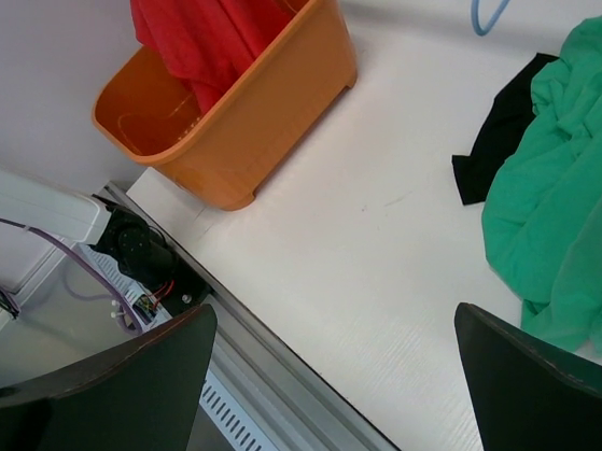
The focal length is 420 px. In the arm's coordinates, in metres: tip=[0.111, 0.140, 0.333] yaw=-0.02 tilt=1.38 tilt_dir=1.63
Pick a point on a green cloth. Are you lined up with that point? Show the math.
Green cloth: at (547, 210)
Going straight down, the gripper lands at: (458, 421)
Error right in the image: about 0.120 m
Error up in the image: about 0.192 m
Image right, in the arm's axes = (cos(yaw), sin(yaw)) = (cos(-0.02), sin(-0.02)) = (1.000, -0.020)
Image up, in the arm's axes = (-sin(yaw), cos(yaw)) = (0.020, 1.000)
Move = error right * image right + error up * image up = 0.120 * (1.000, -0.020) + 0.192 * (0.020, 1.000) = (0.124, 0.190) m
Target = tip + move = (0.111, 0.140) + (0.124, 0.190) = (0.235, 0.330) m
Distance to move = sqrt(0.124^2 + 0.190^2) = 0.227 m
Lined up (within 0.02 m)? 0.227 >= 0.02, so no
